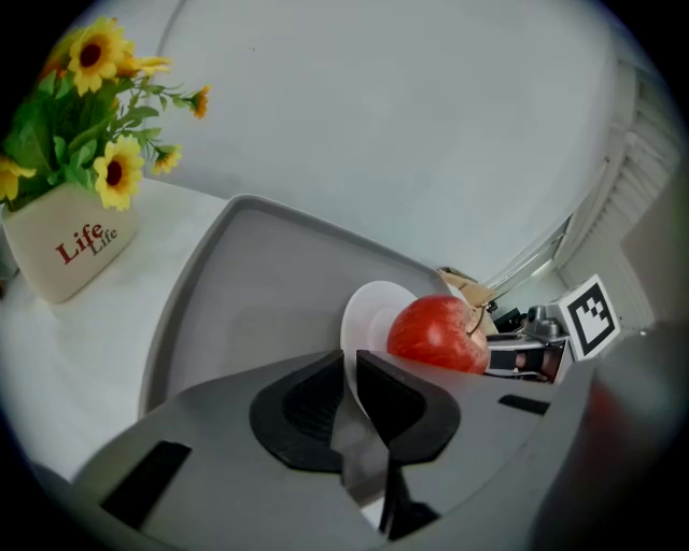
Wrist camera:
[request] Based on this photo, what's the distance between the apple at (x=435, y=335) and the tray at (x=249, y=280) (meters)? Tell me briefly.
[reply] Around 0.150 m.
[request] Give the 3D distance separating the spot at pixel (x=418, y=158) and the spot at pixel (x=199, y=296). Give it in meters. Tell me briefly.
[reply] Estimated: 0.437 m.
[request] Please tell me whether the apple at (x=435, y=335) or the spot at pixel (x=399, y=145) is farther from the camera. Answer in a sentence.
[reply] The spot at pixel (x=399, y=145) lies farther out.
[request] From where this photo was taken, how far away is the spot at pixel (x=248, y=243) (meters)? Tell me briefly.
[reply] 0.138 m from the camera.
